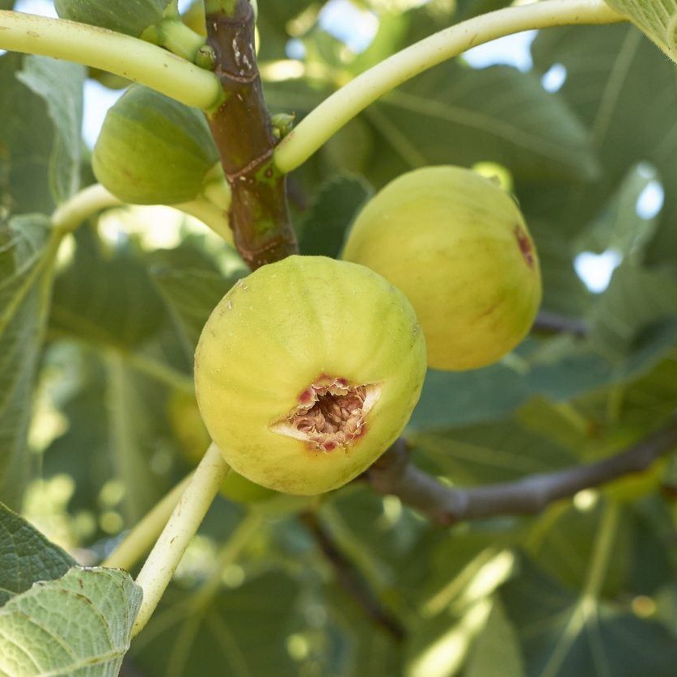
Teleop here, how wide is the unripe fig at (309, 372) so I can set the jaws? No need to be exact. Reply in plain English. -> Looks like 46 millimeters.
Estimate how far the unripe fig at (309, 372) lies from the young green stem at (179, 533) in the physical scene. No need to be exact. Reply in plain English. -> 45 millimeters or so.
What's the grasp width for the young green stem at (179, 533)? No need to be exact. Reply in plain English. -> Around 6 millimeters across.
